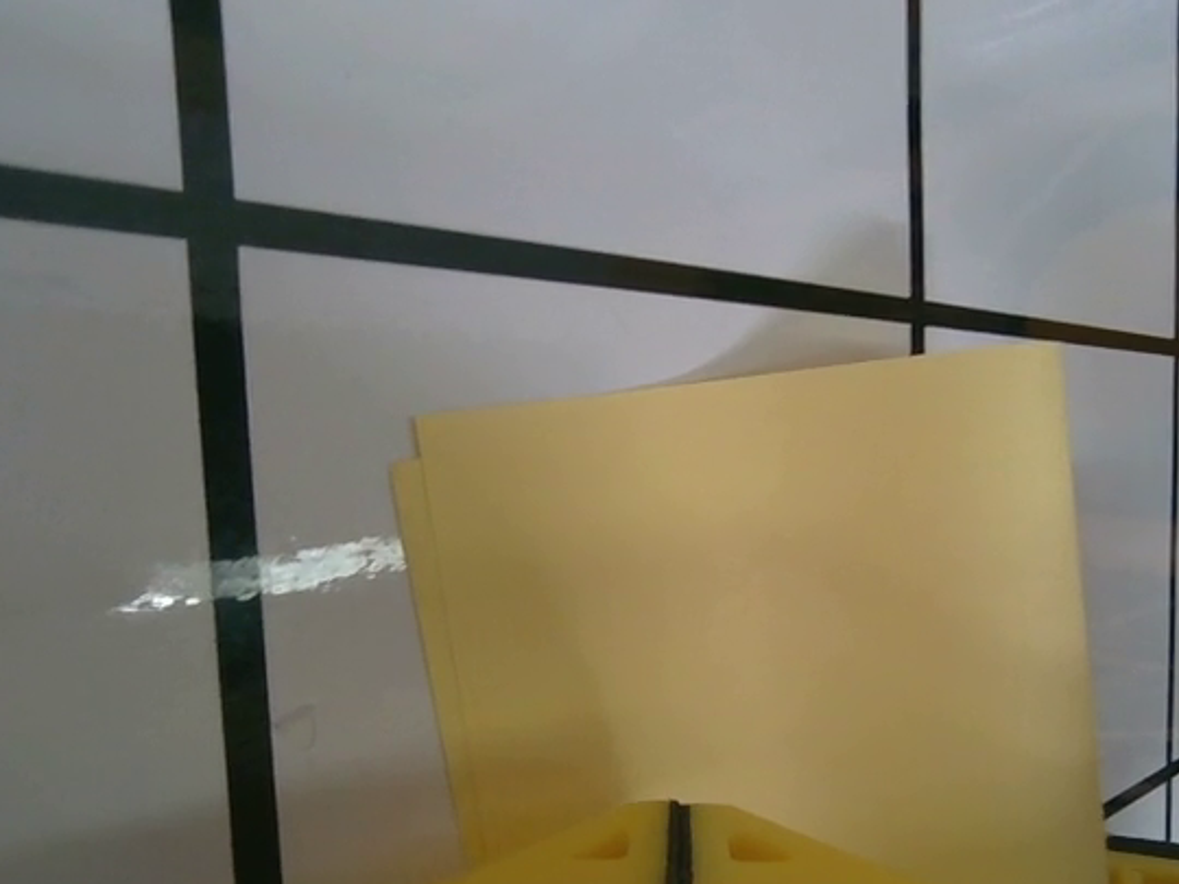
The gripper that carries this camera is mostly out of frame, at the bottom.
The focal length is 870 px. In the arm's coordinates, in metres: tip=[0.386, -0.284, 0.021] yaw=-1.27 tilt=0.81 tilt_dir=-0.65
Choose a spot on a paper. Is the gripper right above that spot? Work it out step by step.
Paper: at (782, 592)
Going straight down, the gripper lands at: (622, 816)
Offset right in the picture ≈ 0.022 m
Offset up in the picture ≈ 0.026 m
Picture right, in the arm's axes = (cos(yaw), sin(yaw)) = (cos(-1.27), sin(-1.27)) = (0.296, -0.955)
Picture up, in the arm's axes = (-sin(yaw), cos(yaw)) = (0.955, 0.296)
Move = offset right * picture right + offset up * picture up = 0.022 * (0.296, -0.955) + 0.026 * (0.955, 0.296) = (0.031, -0.013) m
Goal = tip + move = (0.386, -0.284) + (0.031, -0.013) = (0.417, -0.297) m
Distance to move = sqrt(0.031^2 + (-0.013)^2) = 0.034 m
Lined up (within 0.02 m)? 0.034 >= 0.02, so no
